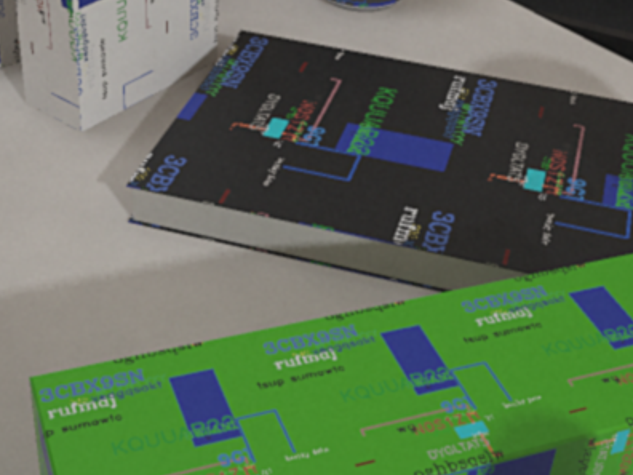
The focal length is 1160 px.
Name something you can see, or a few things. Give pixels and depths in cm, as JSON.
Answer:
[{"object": "book", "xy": [406, 167], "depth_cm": 50.2}, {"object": "box", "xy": [425, 442], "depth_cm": 30.7}]

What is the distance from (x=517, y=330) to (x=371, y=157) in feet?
0.58

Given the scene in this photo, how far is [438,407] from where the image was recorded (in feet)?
1.04

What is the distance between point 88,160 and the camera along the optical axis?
526mm

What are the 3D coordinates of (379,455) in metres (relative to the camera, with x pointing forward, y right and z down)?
(0.302, 0.016, 0.056)

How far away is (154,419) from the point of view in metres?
0.31

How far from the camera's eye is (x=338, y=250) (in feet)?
1.54

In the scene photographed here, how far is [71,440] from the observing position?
0.30m

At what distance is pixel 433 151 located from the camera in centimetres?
51.4

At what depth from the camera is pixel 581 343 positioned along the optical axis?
1.121 feet

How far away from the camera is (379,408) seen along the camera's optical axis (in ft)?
1.04

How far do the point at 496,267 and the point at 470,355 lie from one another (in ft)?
0.41

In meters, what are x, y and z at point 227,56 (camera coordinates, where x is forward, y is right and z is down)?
(0.571, -0.044, -0.089)
